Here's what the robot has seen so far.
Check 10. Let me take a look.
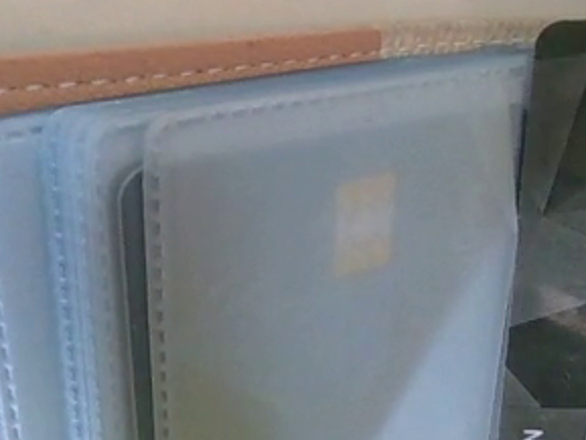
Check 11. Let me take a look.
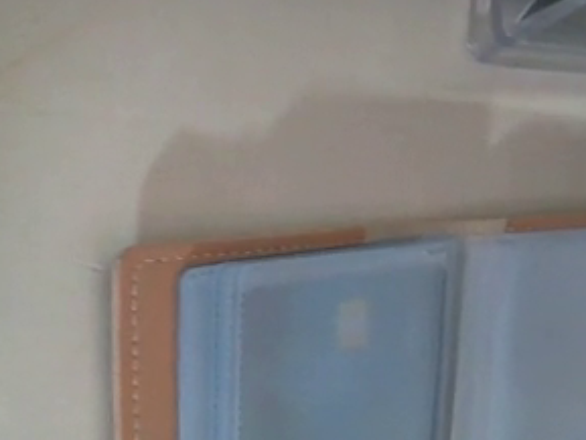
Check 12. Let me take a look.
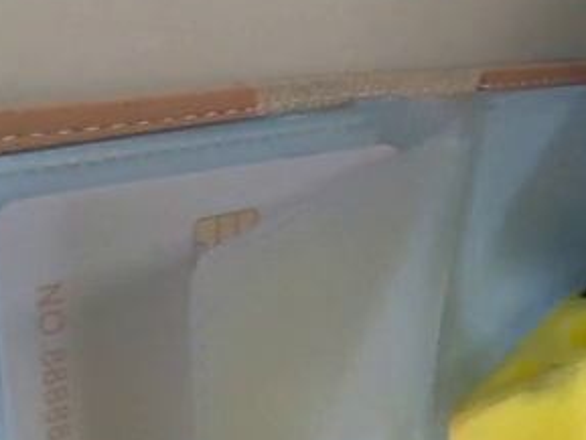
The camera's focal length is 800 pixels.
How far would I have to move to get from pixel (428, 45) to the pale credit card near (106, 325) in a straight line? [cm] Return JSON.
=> {"value_cm": 6.2}
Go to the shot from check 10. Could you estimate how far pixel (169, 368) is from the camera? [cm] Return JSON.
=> {"value_cm": 7.3}
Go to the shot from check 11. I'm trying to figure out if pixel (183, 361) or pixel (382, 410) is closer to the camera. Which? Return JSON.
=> {"value": "pixel (183, 361)"}
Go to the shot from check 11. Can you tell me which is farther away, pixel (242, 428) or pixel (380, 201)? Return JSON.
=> {"value": "pixel (380, 201)"}
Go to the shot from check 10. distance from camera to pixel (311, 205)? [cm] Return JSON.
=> {"value_cm": 7.8}
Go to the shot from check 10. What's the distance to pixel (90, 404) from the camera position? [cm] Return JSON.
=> {"value_cm": 7.1}
